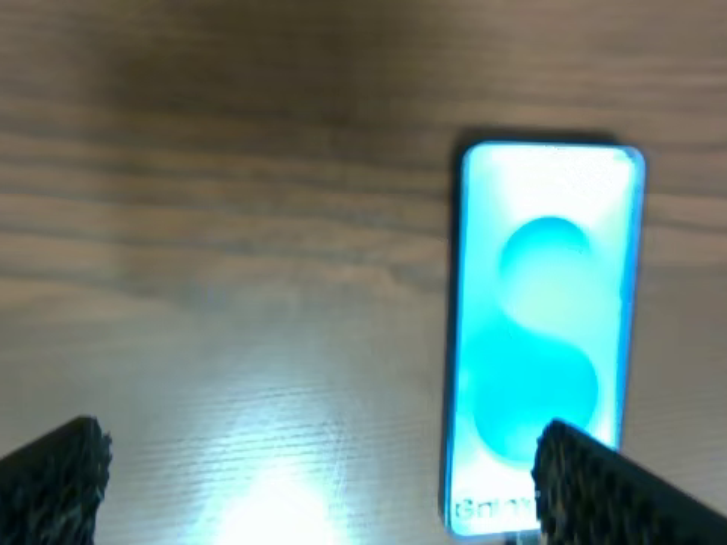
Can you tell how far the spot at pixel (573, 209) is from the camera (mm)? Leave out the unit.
194
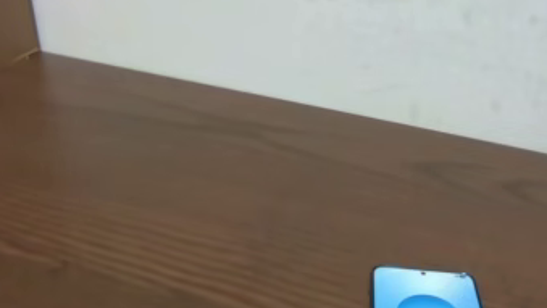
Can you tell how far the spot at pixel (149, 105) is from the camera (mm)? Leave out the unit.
609
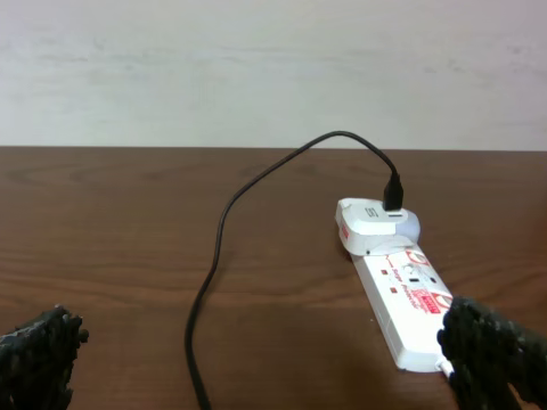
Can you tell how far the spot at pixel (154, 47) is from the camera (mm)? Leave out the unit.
526
